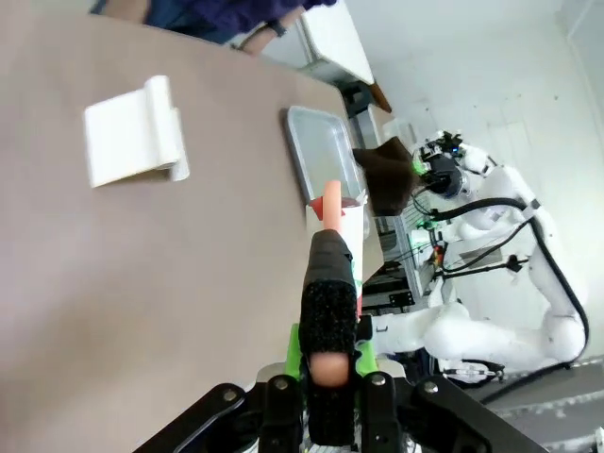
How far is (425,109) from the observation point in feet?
11.439

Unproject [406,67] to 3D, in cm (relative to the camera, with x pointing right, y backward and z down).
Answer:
(119.6, -349.1, -187.8)

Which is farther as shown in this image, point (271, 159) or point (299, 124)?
point (299, 124)

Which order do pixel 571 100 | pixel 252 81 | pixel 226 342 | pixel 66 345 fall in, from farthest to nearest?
pixel 571 100 > pixel 252 81 > pixel 226 342 > pixel 66 345

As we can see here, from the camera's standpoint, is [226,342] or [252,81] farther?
[252,81]

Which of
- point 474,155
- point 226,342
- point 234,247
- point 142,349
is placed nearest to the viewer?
point 142,349

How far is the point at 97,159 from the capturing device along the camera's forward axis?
352mm

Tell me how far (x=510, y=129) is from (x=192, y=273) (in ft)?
11.910

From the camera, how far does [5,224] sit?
255 mm

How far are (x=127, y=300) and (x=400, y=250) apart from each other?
73.13 inches

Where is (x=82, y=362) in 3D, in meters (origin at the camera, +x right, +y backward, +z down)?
(-0.238, -0.300, 0.143)

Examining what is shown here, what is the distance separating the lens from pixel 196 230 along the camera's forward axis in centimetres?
48.3

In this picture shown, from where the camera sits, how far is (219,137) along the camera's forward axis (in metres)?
0.561

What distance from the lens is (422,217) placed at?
256.6 centimetres

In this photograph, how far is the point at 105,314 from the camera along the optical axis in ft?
1.113

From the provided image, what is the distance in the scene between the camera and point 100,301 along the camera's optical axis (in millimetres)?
338

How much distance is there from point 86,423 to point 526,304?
3.868 m

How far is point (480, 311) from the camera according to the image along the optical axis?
10.968 feet

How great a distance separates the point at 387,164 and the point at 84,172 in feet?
1.713

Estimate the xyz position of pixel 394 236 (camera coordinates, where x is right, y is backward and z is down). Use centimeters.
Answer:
(57.9, -210.0, 3.0)

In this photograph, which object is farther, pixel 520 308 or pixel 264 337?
pixel 520 308

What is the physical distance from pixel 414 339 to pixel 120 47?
94.3 centimetres

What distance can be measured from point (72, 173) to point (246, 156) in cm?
33.4
